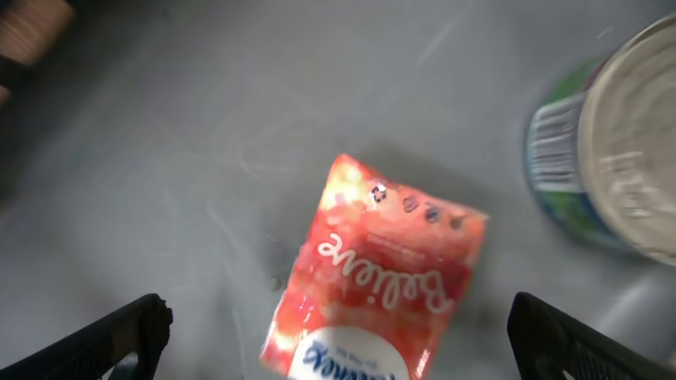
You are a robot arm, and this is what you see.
The fingertips would draw level with the can near x=568, y=179 after a forward move of 1.1 inches.
Laterally, the can near x=568, y=179 lies away from the gripper tips by 2.9 inches right.
